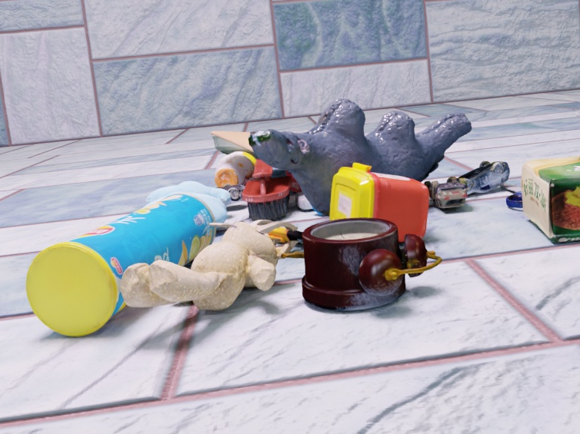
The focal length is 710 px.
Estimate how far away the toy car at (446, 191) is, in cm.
86.1
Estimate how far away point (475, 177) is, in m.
0.911
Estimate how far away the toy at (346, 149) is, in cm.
82.2
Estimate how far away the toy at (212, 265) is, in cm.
55.0
